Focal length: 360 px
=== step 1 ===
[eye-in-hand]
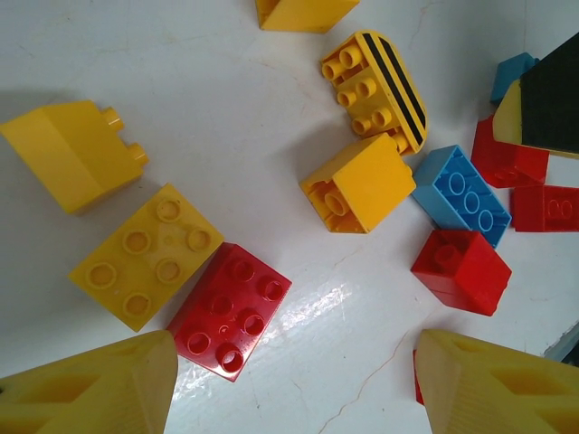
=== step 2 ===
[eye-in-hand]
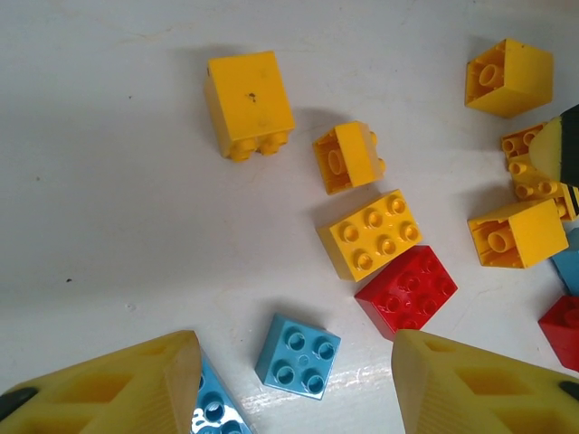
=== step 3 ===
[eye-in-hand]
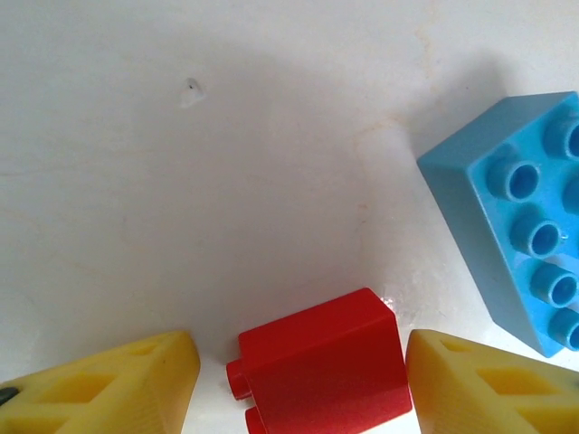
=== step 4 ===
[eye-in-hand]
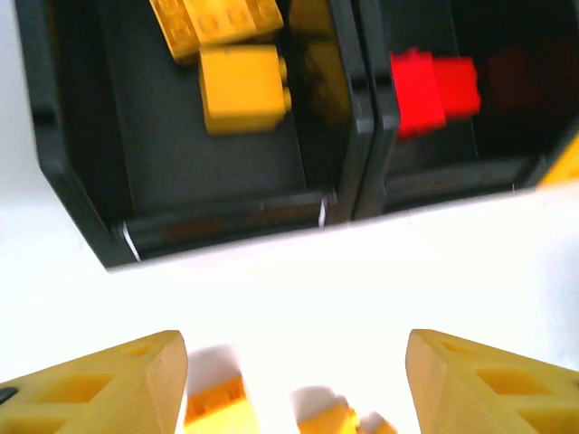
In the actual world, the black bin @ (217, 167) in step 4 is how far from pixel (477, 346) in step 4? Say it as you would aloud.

Six inches.

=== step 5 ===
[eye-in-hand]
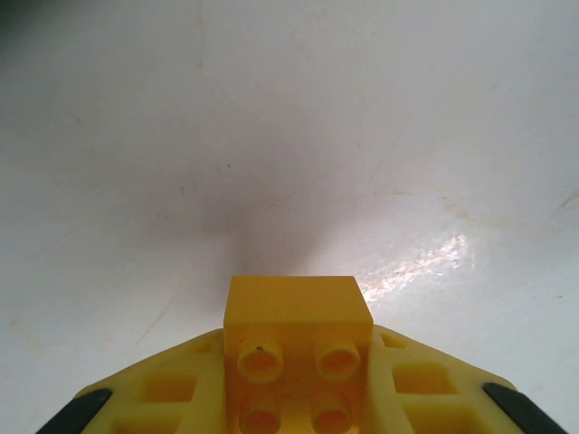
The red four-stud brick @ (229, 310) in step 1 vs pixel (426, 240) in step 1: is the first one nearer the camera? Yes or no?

Yes.

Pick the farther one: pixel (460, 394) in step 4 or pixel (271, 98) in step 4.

Pixel (271, 98) in step 4.

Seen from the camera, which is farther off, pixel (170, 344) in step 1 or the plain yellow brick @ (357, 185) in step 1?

The plain yellow brick @ (357, 185) in step 1.

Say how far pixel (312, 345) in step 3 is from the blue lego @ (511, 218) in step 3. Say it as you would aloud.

Two inches.

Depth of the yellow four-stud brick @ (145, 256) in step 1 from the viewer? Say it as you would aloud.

Five inches.

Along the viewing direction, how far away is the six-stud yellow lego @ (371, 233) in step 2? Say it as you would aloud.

Seven inches.

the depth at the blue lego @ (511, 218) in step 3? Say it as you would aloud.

Three inches.

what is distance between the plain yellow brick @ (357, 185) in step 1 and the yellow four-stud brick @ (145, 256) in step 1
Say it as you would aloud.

Four inches.

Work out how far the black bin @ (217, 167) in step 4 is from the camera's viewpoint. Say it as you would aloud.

Eight inches.

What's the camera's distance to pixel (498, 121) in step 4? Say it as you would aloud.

Nine inches.

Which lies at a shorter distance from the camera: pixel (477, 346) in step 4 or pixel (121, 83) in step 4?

Pixel (477, 346) in step 4.

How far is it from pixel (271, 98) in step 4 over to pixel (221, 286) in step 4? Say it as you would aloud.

Four inches.

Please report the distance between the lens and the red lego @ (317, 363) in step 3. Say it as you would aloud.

Three inches.

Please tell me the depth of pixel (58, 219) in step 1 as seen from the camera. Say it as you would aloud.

Five inches.

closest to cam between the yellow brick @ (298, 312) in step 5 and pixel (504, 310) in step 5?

The yellow brick @ (298, 312) in step 5.

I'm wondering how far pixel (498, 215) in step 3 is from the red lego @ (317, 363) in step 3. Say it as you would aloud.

Two inches.

